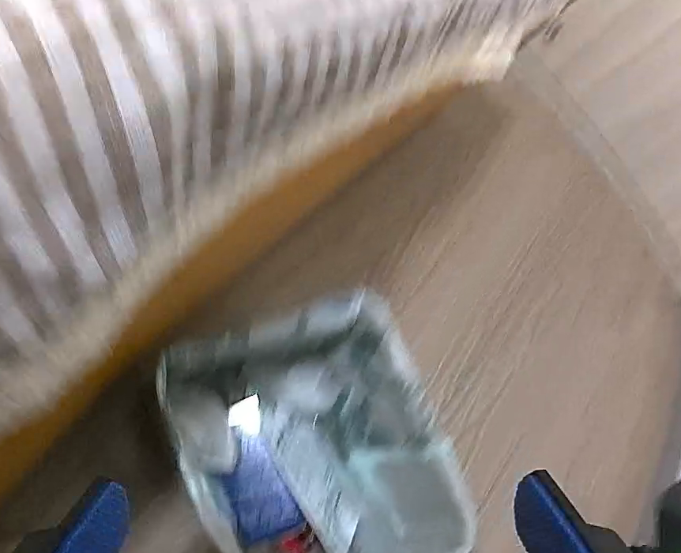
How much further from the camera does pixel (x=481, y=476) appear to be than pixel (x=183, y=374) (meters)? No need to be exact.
0.29 m

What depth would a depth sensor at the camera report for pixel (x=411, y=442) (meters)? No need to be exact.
0.42 m

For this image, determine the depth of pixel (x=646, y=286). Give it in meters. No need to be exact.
1.10 m

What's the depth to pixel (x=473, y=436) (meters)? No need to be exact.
0.67 m

